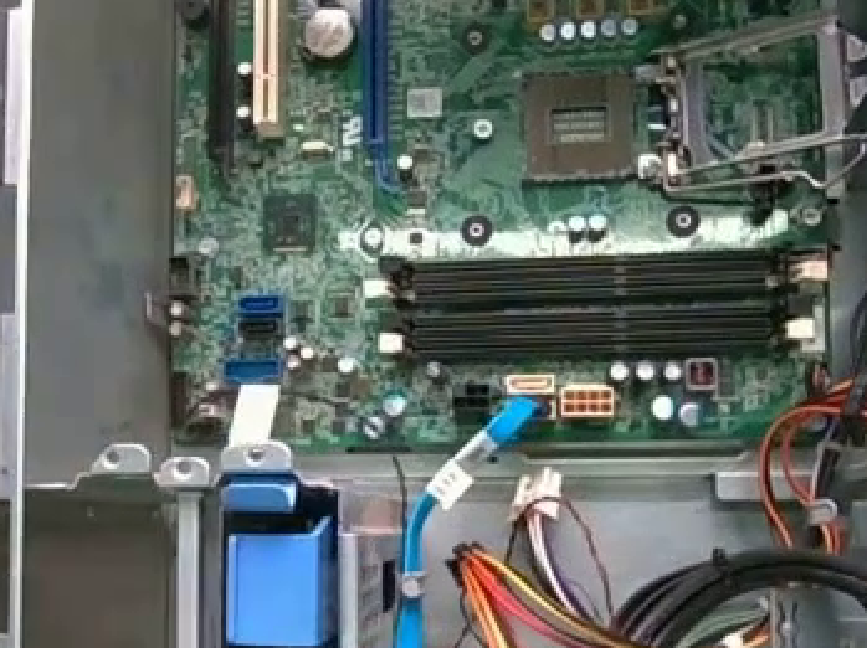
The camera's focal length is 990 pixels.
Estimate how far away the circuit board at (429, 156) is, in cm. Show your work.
Physical size ≈ 23.9 cm
Edge pixels: (180, 156), (826, 156)
Size in the image = 826 − 180 = 646 px
Depth = focal length × physical size ÷ size in the image = 990 × 23.9 ÷ 646 = 36.6 cm
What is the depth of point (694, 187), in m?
0.35
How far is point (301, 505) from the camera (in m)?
0.24
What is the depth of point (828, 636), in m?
0.30
